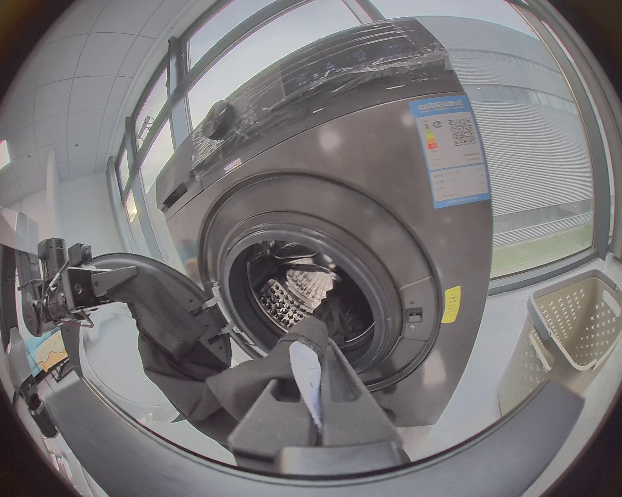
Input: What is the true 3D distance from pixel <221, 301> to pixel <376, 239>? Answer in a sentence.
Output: The distance separating pixel <221, 301> and pixel <376, 239> is roughly 350 millimetres.
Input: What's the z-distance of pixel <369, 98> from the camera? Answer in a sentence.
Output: Pixel <369, 98> has a depth from the camera of 126 millimetres.
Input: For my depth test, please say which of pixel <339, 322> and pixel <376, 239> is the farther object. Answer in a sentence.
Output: Of the two, pixel <339, 322> and pixel <376, 239>, the farther is pixel <339, 322>.
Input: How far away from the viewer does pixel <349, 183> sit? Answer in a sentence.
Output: Looking through the camera, pixel <349, 183> is about 168 millimetres away.
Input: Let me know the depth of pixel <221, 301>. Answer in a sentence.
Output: In camera coordinates, pixel <221, 301> has a depth of 348 millimetres.
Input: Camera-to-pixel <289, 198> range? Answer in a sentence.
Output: As far as I can tell, pixel <289, 198> is 205 millimetres from the camera.
